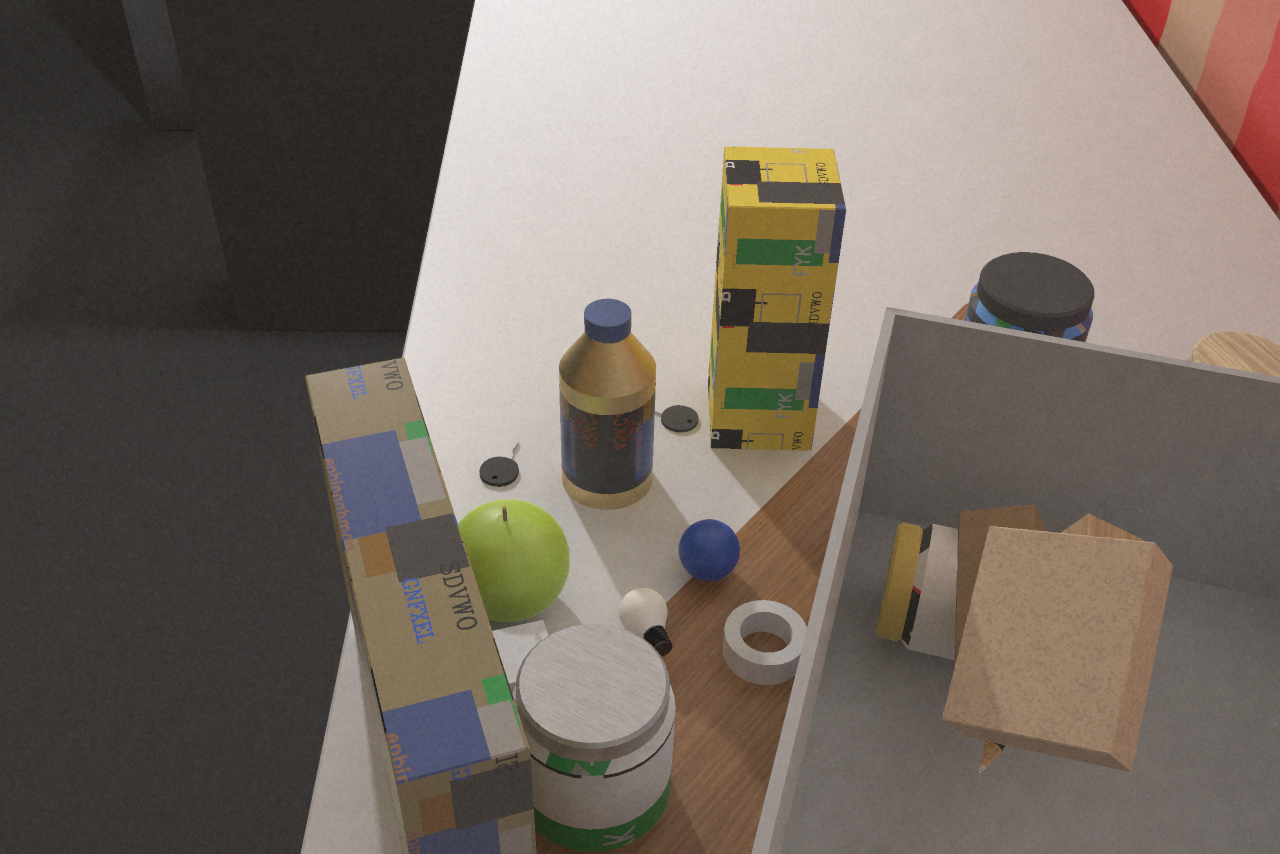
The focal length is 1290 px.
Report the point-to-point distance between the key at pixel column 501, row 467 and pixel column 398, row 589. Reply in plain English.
Measured in 3D, the distance from the key at pixel column 501, row 467 to pixel column 398, row 589 is 35.3 cm.
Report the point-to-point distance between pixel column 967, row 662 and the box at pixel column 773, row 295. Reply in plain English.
Measured in 3D, the distance from pixel column 967, row 662 to the box at pixel column 773, row 295 is 29.4 cm.
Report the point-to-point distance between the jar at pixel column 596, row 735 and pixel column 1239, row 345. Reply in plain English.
Measured in 3D, the distance from the jar at pixel column 596, row 735 to pixel column 1239, row 345 is 46.5 cm.
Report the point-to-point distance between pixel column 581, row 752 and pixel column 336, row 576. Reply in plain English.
Measured in 3D, the distance from pixel column 581, row 752 to pixel column 336, row 576 is 116.9 cm.
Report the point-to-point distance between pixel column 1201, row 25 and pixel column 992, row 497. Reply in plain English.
Measured in 3D, the distance from pixel column 1201, row 25 to pixel column 992, row 497 is 84.1 cm.
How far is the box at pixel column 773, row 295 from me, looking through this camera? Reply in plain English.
From where the picture was taken, the box at pixel column 773, row 295 is about 84.4 cm away.
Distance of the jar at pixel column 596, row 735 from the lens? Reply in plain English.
The camera sees the jar at pixel column 596, row 735 at a depth of 63.1 cm.
